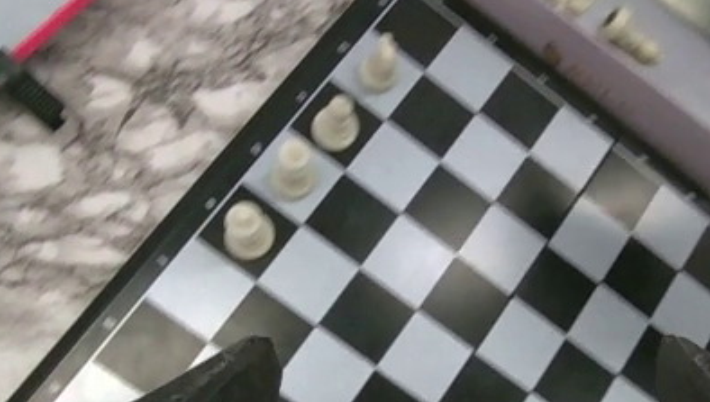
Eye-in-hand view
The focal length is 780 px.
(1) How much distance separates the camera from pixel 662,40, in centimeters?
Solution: 41.3
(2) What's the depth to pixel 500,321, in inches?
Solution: 13.9
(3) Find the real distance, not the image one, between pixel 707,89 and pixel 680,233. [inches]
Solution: 3.6
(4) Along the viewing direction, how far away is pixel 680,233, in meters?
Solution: 0.373
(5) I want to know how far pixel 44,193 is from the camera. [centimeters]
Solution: 36.5
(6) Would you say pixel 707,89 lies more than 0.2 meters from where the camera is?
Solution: yes
